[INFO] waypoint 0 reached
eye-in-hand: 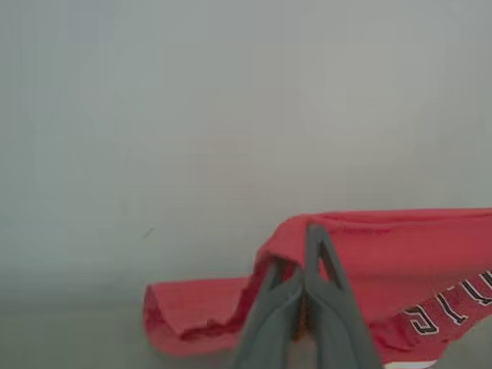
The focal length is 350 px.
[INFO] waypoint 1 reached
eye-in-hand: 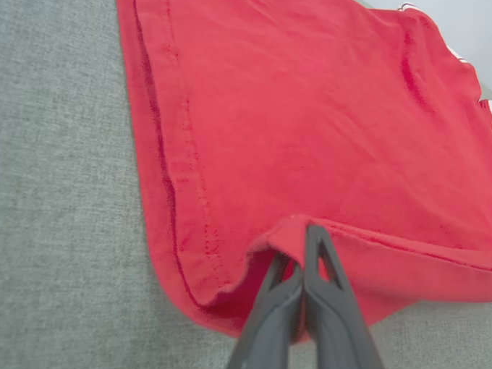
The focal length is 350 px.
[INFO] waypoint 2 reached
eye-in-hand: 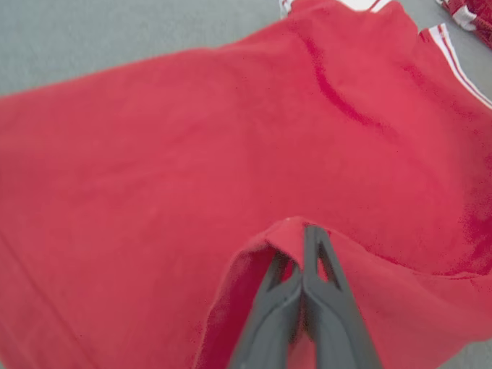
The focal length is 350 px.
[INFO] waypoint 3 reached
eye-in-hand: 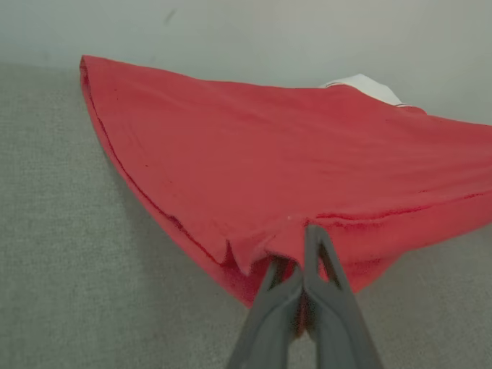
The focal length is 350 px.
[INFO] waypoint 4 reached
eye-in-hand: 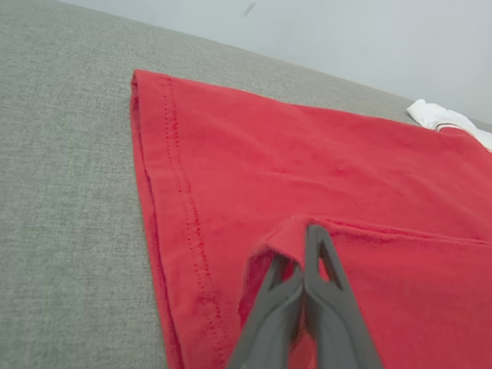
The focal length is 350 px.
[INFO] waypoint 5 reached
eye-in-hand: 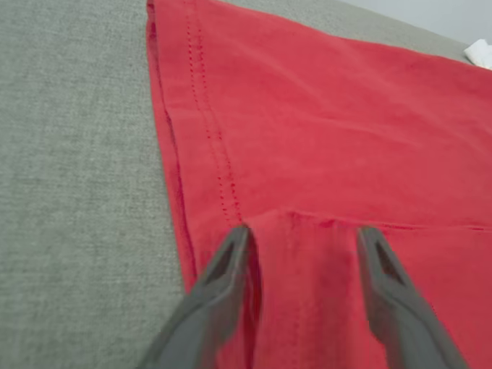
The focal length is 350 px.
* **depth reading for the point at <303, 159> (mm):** 141
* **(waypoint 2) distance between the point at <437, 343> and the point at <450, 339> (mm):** 8
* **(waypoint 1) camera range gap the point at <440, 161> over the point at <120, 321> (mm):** 146
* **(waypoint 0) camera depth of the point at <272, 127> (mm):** 378
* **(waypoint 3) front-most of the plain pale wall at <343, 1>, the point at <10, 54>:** point at <10, 54>
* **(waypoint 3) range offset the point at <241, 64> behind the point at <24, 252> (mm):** 259
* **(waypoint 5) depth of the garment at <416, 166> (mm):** 157
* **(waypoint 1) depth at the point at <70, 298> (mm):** 114
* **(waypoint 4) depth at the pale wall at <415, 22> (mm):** 480
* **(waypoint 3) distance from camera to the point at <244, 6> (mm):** 404
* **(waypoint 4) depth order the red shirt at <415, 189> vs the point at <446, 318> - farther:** red shirt at <415, 189>
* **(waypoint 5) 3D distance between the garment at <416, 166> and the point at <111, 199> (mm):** 129
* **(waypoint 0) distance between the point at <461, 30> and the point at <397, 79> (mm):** 100
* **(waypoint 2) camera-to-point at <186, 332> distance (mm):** 150
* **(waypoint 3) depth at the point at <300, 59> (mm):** 475
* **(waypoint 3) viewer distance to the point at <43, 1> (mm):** 340
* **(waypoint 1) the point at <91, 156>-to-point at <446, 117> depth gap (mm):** 162
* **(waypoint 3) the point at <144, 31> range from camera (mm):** 387
